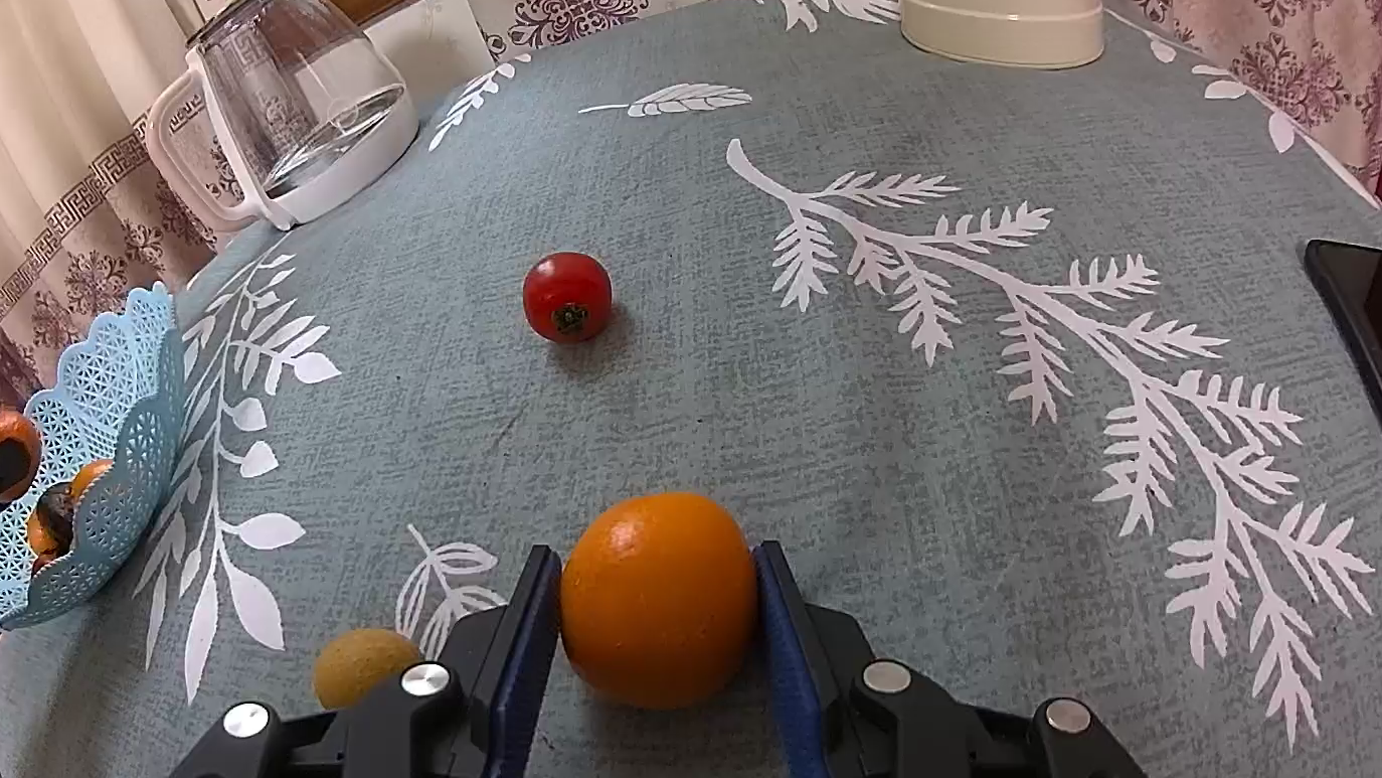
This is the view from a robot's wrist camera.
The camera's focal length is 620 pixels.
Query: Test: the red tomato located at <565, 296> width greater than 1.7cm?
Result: Yes
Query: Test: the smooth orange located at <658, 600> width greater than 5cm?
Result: No
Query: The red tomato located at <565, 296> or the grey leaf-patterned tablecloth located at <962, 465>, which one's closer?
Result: The grey leaf-patterned tablecloth sits closer.
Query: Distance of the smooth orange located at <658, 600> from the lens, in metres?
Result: Around 0.099m.
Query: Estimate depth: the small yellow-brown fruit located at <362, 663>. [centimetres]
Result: It's roughly 11.9cm from the lens.
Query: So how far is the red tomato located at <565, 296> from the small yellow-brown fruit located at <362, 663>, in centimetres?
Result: ~11.9cm
